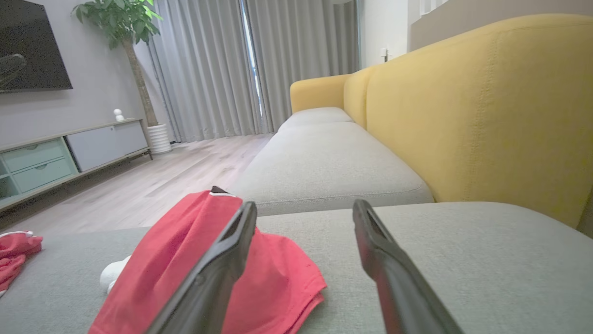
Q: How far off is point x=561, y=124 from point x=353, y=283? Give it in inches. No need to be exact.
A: ~21 inches
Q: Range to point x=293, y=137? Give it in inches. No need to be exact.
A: It's 46 inches away.
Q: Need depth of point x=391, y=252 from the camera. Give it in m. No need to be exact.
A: Point x=391, y=252 sits about 0.07 metres away.
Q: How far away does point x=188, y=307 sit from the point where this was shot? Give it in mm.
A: It's roughly 58 millimetres from the lens.
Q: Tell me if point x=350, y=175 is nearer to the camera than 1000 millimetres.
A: yep
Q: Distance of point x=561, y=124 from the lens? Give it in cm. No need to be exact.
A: Its depth is about 43 centimetres.
